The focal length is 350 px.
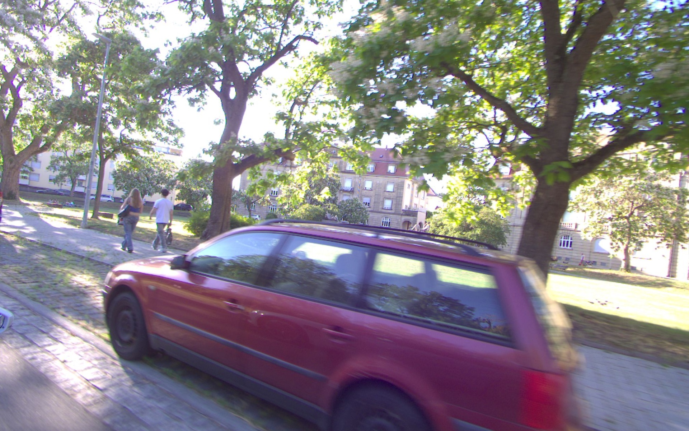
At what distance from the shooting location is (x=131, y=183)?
219ft

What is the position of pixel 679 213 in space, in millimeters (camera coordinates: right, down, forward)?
(33212, -1125, 35288)

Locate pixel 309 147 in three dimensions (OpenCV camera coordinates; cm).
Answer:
(-135, -277, 1302)

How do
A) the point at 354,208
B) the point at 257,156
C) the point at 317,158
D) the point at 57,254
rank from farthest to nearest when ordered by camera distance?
the point at 354,208 → the point at 317,158 → the point at 257,156 → the point at 57,254

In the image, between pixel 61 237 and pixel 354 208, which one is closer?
pixel 61 237

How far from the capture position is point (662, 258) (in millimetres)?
49113

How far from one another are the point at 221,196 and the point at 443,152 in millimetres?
8147

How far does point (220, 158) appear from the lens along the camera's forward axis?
401 inches

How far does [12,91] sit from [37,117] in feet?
13.6

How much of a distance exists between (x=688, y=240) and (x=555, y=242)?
46575 mm

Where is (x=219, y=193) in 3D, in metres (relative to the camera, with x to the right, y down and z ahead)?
(-4.24, -1.02, 11.83)

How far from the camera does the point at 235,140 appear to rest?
11.4m

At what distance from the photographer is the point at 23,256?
25.0 feet

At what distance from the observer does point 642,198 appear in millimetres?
34462

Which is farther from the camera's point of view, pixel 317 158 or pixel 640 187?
pixel 640 187

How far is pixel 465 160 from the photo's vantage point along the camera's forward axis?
303 inches

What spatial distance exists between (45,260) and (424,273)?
834 centimetres

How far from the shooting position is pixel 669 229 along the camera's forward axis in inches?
1354

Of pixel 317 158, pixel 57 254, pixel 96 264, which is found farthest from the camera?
pixel 317 158

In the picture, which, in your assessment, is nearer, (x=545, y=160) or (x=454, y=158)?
(x=454, y=158)

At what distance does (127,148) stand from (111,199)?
6287 centimetres

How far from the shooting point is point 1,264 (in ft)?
21.7

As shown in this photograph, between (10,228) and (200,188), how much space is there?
5762 cm
